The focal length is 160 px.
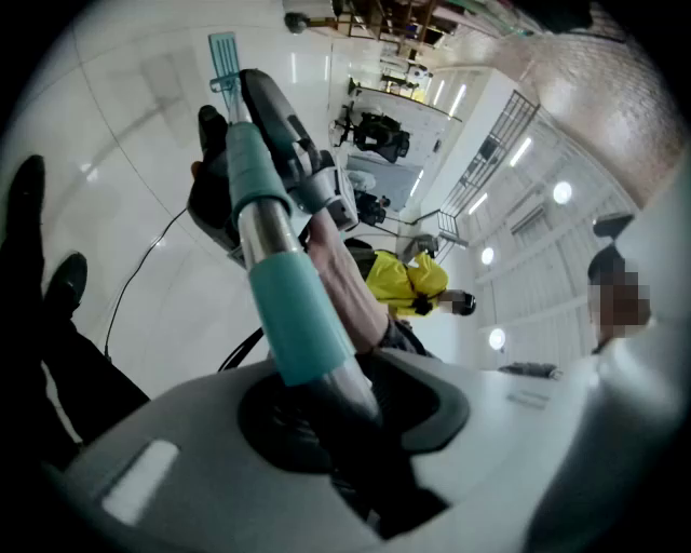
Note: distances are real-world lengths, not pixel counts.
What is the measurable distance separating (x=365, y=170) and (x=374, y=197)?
1.060 m

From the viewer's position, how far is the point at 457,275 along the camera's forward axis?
14.519 feet

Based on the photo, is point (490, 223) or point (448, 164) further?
point (490, 223)

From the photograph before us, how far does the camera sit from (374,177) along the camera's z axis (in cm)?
351.6

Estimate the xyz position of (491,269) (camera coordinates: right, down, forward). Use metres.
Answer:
(4.708, -0.199, 4.315)

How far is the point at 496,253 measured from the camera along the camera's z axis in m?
4.236

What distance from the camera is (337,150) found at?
7.528ft

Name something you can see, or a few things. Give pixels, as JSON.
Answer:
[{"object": "handle", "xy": [283, 281]}]

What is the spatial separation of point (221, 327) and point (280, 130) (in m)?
1.063

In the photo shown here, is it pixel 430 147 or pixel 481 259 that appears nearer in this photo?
pixel 430 147

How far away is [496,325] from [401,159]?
5059 mm

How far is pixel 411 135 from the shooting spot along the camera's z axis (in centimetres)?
245.4

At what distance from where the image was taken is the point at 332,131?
1.780m

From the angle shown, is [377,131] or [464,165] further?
[464,165]

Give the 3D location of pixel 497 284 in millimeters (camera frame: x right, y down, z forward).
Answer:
(4760, 289, 4123)

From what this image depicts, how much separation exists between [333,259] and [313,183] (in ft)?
0.309

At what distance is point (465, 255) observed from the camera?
476.7 cm

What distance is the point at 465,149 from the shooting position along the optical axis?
2.702m
